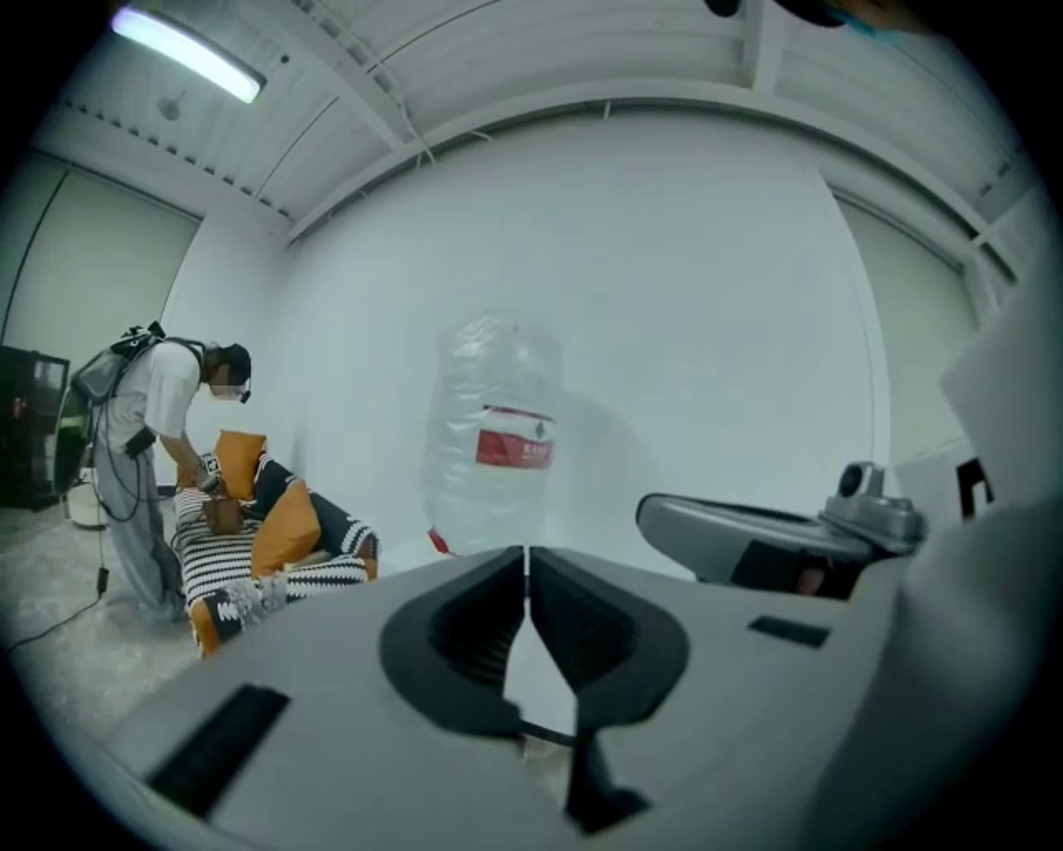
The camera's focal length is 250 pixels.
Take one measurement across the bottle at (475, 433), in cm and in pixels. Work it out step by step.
True size ≈ 22.9 cm
Edge pixels: (429, 428), (551, 442)
Size in pixels = √((551 - 429)² + (442 - 428)²) = 123 px
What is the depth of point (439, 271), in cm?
89.3
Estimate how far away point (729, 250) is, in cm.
54.4
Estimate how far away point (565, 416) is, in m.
0.659
